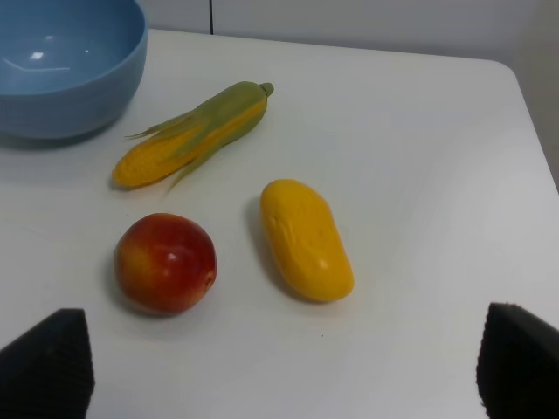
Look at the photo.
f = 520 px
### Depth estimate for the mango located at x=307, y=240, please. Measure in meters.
It's 0.423 meters away.

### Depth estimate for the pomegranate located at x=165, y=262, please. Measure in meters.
It's 0.382 meters away.

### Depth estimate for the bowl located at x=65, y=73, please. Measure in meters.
It's 0.592 meters away.

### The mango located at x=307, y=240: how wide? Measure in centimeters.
That'd be about 5.9 centimeters.

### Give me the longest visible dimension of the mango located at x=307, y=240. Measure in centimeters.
Around 11.4 centimeters, longest side.

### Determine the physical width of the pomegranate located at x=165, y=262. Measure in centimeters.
Probably around 7.5 centimeters.

